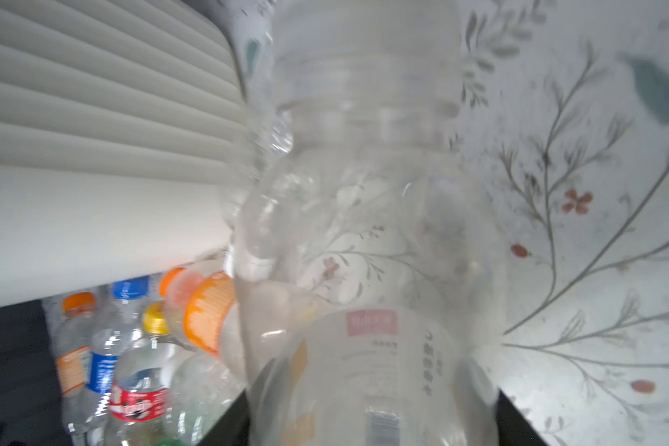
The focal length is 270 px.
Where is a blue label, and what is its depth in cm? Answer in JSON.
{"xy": [103, 364], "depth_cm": 28.3}
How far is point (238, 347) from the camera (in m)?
0.167
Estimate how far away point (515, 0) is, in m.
0.137
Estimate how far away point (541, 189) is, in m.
0.134
